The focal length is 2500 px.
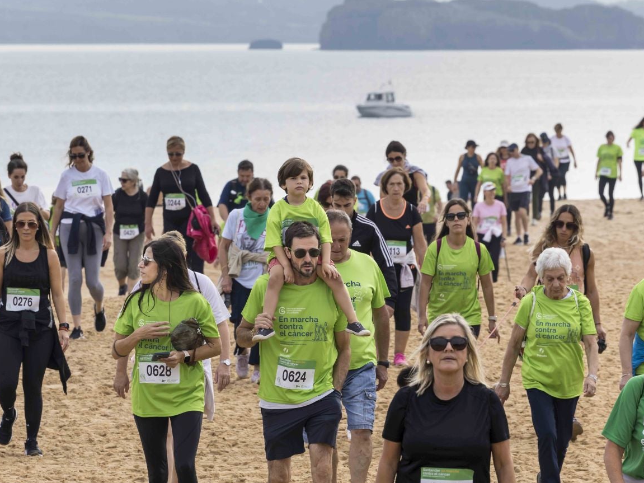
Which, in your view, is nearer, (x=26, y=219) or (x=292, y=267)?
(x=292, y=267)

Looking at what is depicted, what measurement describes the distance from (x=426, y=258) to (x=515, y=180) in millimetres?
22365

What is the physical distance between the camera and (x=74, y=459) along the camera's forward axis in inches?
715

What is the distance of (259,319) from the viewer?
1293 centimetres

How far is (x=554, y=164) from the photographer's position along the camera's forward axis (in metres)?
49.7

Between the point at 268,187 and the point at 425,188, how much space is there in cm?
293

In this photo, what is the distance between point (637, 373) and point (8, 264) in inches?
175

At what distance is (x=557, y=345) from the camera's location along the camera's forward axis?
48.5 feet

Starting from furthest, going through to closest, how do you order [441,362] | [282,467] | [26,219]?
[26,219]
[282,467]
[441,362]

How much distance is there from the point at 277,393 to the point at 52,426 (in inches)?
288

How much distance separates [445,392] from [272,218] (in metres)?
6.40

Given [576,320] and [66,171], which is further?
[66,171]

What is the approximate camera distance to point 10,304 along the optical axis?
16870mm

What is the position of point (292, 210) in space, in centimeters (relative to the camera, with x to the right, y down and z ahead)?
(-19, -20, 1589)

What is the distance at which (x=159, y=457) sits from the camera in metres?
13.0

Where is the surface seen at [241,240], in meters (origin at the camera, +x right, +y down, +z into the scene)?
(-0.67, 0.00, 20.88)

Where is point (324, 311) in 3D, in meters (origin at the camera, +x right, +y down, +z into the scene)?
(0.01, 0.37, 13.16)

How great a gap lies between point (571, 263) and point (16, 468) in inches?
174

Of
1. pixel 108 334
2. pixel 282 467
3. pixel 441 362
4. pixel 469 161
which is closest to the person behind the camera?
pixel 441 362

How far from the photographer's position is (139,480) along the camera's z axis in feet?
56.3

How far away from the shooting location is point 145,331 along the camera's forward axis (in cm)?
1290

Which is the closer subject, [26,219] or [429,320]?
[26,219]

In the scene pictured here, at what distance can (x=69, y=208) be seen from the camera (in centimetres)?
2426
